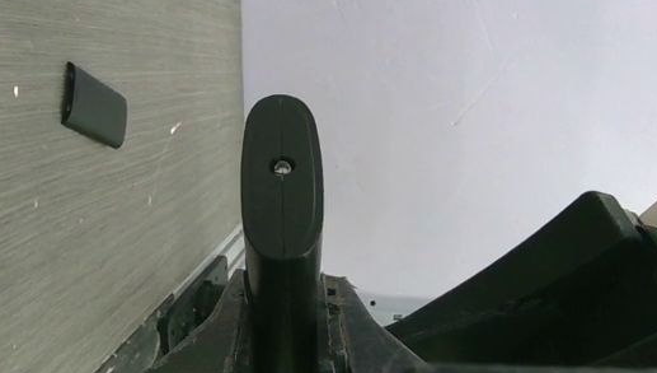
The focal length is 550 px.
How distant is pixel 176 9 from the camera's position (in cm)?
52.1

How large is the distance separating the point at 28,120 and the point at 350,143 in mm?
574

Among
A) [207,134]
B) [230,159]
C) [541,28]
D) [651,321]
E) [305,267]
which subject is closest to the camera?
[305,267]

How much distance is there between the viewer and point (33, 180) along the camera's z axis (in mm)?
299

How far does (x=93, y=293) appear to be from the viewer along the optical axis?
1.195 feet

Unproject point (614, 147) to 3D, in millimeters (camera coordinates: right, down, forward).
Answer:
(415, -56, 815)

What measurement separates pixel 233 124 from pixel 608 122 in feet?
1.757

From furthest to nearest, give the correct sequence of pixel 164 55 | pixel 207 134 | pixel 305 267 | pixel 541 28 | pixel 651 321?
pixel 541 28, pixel 207 134, pixel 164 55, pixel 651 321, pixel 305 267

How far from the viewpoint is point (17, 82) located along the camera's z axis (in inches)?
11.22

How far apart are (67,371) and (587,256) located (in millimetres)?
308

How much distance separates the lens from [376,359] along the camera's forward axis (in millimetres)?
82

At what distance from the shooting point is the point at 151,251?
1.531ft

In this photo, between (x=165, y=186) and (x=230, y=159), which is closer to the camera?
(x=165, y=186)

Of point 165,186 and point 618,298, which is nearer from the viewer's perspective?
point 618,298

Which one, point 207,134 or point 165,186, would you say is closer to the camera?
point 165,186

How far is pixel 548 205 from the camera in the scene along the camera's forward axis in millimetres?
835

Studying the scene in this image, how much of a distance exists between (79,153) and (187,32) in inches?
9.70

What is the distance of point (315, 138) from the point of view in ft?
0.339

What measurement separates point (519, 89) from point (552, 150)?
0.103 meters

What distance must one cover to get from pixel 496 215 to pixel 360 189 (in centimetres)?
21.0

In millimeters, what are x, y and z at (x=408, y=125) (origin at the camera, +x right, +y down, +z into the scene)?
(118, -89, 824)

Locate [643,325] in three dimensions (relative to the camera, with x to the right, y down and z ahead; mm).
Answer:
(94, 41, 164)

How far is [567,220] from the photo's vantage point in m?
0.183
